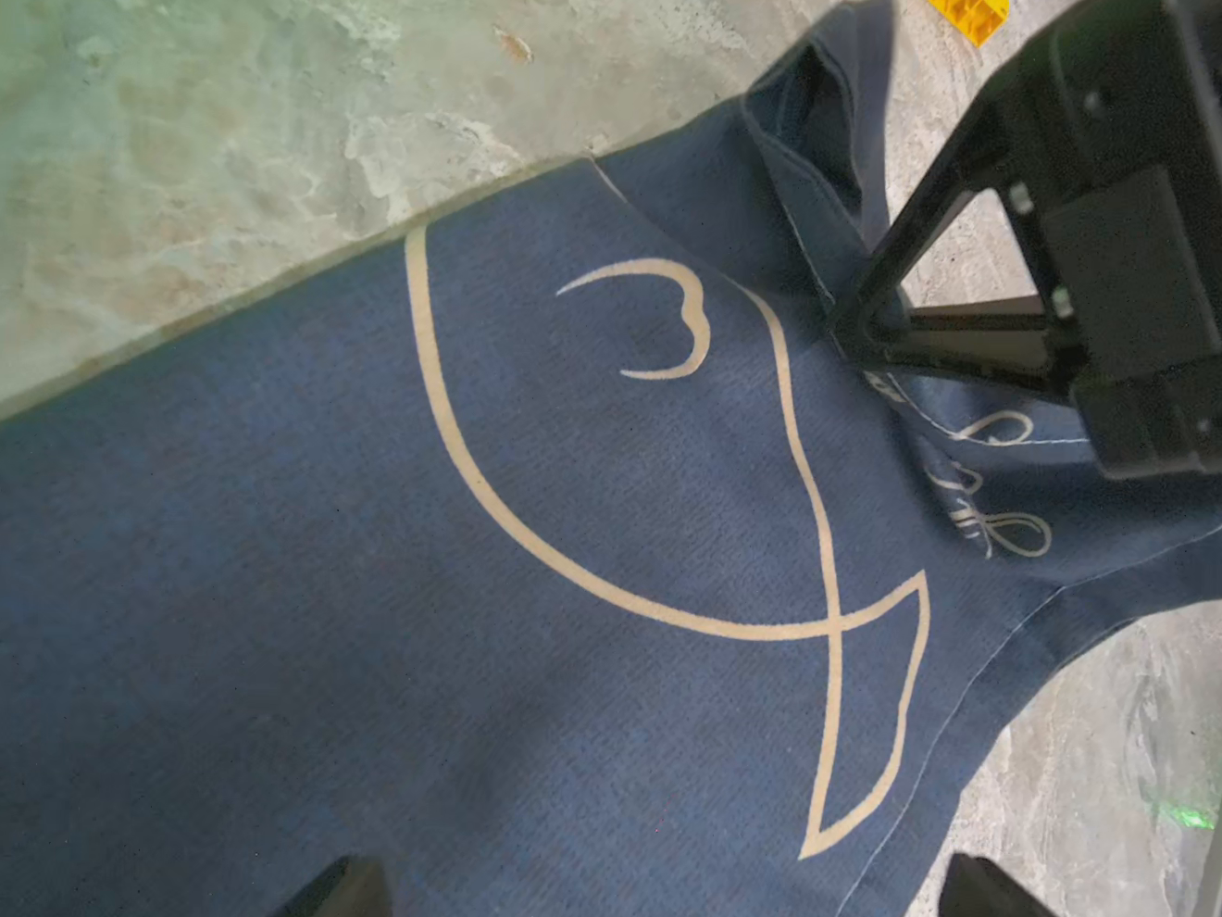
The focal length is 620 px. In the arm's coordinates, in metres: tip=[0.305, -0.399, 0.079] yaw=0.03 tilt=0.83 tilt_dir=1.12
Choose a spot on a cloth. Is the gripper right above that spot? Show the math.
Cloth: at (492, 573)
Going straight down, the gripper lands at: (567, 795)
Offset right in the image ≈ -0.021 m
Offset up in the image ≈ 0.048 m
Image right, in the arm's axes = (cos(yaw), sin(yaw)) = (cos(0.03), sin(0.03)) = (1.000, 0.030)
Image up, in the arm's axes = (-sin(yaw), cos(yaw)) = (-0.030, 1.000)
Move = offset right × image right + offset up × image up = -0.021 × (1.000, 0.030) + 0.048 × (-0.030, 1.000) = (-0.022, 0.047) m
New position = tip + move = (0.305, -0.399) + (-0.022, 0.047) = (0.283, -0.352) m
Distance to move = √((-0.022)² + 0.047²) = 0.052 m
Lined up (within 0.02 m)? 0.052 ≥ 0.02, so no
